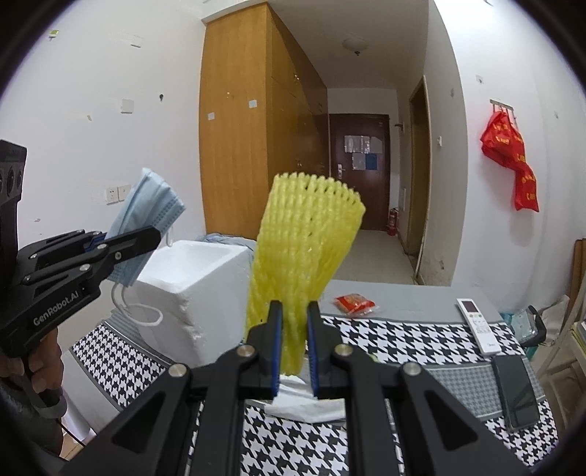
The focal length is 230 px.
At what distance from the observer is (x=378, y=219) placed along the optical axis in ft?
11.958

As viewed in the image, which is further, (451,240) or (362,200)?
(362,200)

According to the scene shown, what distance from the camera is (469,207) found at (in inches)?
38.66

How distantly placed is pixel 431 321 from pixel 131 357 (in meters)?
0.595

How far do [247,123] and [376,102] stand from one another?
9.339 feet

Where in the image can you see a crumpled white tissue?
(307, 399)

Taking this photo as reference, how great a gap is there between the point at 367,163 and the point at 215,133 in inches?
107.46

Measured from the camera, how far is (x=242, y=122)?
4.401 ft

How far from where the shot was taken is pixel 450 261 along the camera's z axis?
1202 millimetres

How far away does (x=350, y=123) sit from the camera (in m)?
3.249

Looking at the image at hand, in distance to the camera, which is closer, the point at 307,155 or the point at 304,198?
the point at 304,198

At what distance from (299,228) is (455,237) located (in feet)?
4.769

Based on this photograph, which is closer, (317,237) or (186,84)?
(317,237)

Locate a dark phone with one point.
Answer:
[515, 392]

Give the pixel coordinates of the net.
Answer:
[307,249]

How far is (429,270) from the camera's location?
1.668 meters

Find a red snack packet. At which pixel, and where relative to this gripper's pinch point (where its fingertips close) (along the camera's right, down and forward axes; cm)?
(354, 304), offset (12.3, 7.7, 30.7)

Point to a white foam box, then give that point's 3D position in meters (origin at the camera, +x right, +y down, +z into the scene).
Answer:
[193, 289], at (-0.123, 0.049, 0.256)

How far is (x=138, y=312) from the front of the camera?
29.1 cm

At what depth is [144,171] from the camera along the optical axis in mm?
133

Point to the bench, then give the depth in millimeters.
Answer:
(403,340), 349 millimeters

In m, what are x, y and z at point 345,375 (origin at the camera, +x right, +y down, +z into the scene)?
(0.018, 0.044, 0.068)

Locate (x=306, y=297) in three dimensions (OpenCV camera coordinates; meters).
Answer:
(0.006, 0.023, 0.106)
